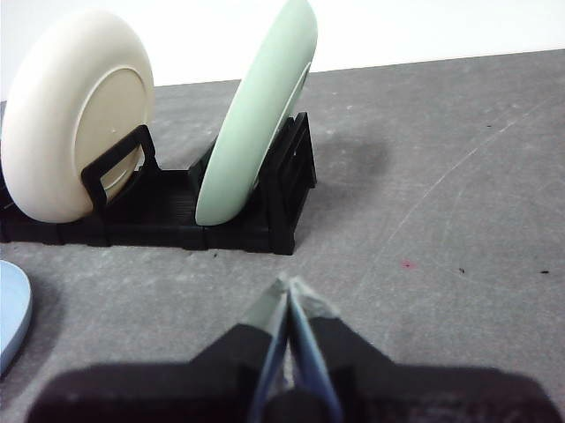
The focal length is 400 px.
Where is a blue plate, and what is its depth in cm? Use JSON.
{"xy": [10, 313], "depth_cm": 30.7}
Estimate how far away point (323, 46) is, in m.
0.736
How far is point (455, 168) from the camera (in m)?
0.400
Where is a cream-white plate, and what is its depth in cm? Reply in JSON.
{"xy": [76, 115], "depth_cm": 30.9}
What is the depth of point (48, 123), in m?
0.290
